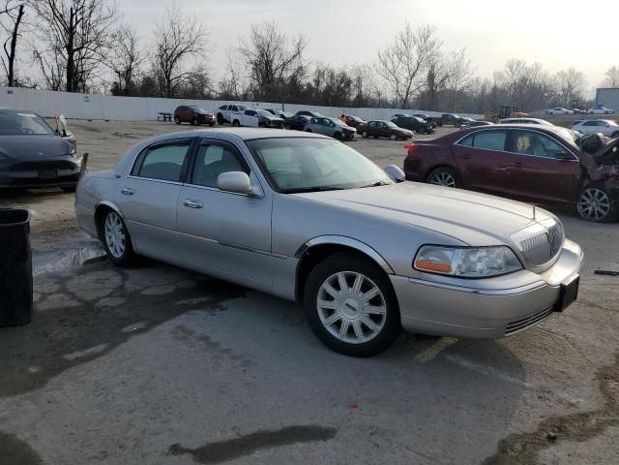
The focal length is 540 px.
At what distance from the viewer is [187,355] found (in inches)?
148

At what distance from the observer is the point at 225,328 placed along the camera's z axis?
13.9 ft

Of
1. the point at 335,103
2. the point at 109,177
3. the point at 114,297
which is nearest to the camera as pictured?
the point at 114,297

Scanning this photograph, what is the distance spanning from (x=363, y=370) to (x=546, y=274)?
4.59 ft

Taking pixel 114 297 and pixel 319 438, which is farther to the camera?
pixel 114 297

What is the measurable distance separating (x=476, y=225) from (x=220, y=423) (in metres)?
2.03

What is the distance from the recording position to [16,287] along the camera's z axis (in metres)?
4.13

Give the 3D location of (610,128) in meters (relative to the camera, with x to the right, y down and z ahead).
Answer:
(18.42, -6.36, 33.09)

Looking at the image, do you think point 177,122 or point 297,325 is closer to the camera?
point 297,325

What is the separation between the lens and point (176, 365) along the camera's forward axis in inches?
142

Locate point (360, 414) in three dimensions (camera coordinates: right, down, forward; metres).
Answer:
(0.29, 1.02, 3.05)

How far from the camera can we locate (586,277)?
224 inches

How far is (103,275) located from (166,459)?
3272 millimetres

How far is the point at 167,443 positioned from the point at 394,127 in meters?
37.0

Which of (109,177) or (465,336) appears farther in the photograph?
(109,177)

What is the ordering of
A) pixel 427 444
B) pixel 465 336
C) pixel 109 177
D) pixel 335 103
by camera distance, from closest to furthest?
pixel 427 444
pixel 465 336
pixel 109 177
pixel 335 103

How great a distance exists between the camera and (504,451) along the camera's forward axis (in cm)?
274

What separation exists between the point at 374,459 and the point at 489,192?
7436mm

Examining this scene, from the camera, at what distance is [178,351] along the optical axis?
3.82 m

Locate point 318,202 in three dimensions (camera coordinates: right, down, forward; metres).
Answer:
(0.07, -0.21, 3.91)

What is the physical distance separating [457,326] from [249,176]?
6.52 ft

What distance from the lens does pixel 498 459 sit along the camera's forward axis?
2680mm

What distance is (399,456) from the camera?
8.80 feet
